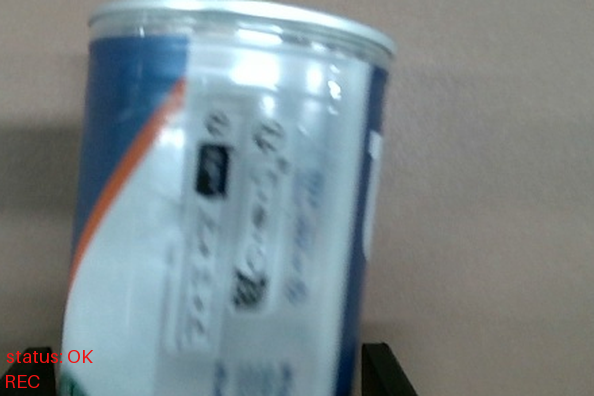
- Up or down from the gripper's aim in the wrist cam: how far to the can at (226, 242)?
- up by 5.2 cm
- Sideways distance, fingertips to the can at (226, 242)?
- right by 0.7 cm
